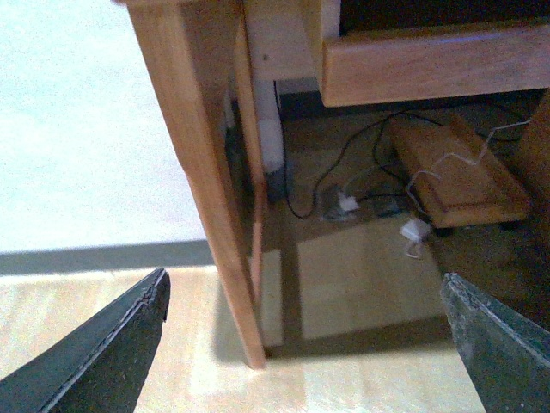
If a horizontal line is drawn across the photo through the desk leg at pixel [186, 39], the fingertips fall below it.
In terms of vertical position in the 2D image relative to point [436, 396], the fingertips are further up.
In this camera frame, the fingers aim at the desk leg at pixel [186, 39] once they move up.
